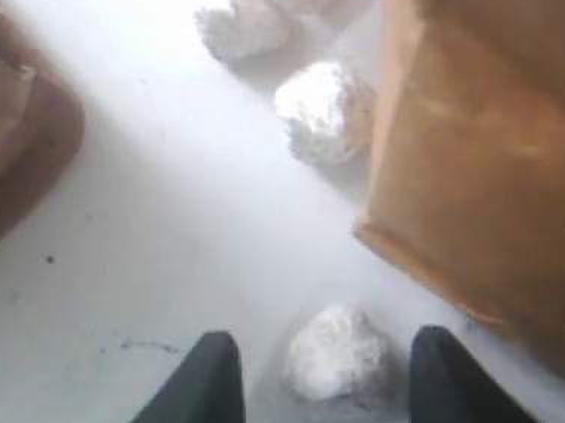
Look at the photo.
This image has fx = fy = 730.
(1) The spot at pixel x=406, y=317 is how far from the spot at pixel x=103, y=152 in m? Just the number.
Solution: 0.064
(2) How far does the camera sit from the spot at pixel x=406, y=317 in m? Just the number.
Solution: 0.125
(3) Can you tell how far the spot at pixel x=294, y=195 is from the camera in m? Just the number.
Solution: 0.132
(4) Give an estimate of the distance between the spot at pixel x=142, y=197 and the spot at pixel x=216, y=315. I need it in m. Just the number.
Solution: 0.026
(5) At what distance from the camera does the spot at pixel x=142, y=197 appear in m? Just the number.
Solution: 0.138
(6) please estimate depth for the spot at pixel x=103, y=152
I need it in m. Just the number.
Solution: 0.140
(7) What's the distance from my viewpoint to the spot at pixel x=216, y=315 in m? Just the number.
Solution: 0.131
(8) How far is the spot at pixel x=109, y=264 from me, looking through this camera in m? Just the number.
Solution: 0.136
